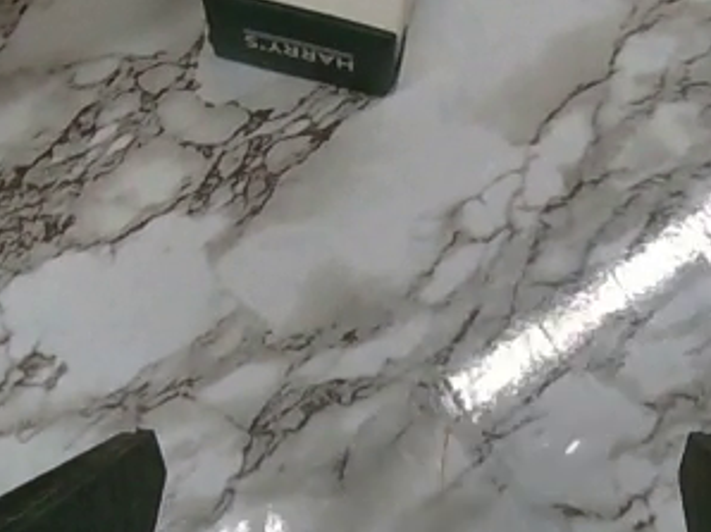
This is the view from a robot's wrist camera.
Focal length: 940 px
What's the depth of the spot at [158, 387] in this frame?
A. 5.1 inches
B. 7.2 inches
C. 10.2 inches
C
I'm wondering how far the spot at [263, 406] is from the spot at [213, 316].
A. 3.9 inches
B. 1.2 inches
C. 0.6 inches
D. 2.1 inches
B
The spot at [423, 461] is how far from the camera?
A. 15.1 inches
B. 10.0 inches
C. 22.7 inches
B
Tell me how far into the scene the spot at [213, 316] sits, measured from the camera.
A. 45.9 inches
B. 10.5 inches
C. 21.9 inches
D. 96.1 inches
B
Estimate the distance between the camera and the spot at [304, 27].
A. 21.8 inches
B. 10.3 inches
B
